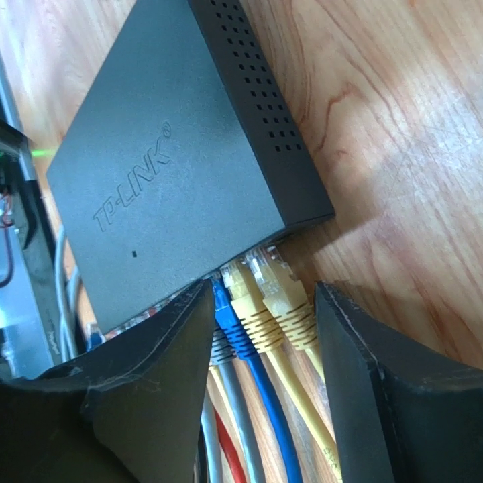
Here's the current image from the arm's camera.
Which way must you shift to be aligned with the blue plug seen at (228, 312): left or right? Answer in JSON. Answer: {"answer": "left"}
how much do we shift the wrist sideways to center the fingers on the yellow plugs seen at (275, 292)
Give it in m. Answer in JSON. Count right as positive. Answer: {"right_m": 0.002}
